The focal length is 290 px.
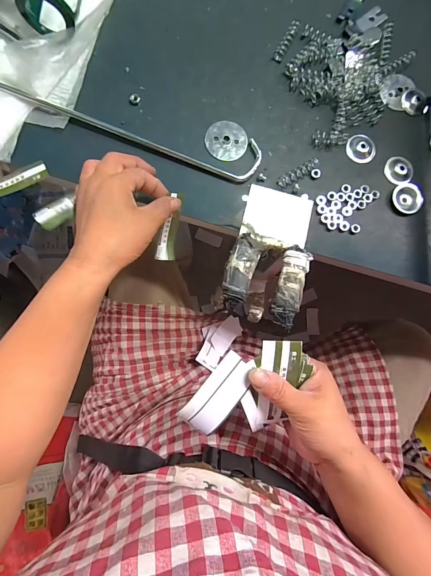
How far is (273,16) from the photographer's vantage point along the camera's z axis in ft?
1.16

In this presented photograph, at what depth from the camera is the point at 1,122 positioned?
0.31 metres

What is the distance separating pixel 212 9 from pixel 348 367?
20.60 inches

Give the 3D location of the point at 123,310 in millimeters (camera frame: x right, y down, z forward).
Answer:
(-133, 32, 429)

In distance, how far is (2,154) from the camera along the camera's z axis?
1.017 ft

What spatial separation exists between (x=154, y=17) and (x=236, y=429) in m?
0.48

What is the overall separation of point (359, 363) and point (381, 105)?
360 millimetres

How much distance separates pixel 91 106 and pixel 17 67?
7.2 cm

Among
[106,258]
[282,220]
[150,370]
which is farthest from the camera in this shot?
[150,370]

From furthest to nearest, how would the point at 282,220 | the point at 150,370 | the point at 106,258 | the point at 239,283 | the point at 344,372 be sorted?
the point at 344,372, the point at 150,370, the point at 282,220, the point at 239,283, the point at 106,258

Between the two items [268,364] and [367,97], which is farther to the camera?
[367,97]

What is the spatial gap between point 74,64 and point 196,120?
146 millimetres

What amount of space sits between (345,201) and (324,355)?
0.29 metres

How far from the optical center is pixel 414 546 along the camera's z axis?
243 mm

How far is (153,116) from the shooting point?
32.8cm

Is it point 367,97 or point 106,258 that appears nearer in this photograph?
point 106,258

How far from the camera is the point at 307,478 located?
1.019ft

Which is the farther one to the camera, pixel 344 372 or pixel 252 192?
pixel 344 372

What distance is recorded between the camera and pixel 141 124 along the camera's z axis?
325 mm

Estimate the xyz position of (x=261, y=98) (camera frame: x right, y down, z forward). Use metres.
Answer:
(0.053, -0.217, 0.339)

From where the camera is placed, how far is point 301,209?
326mm

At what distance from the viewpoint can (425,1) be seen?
0.37 metres

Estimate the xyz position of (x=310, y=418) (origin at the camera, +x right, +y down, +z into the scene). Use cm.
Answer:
(7.8, 10.6, 24.1)
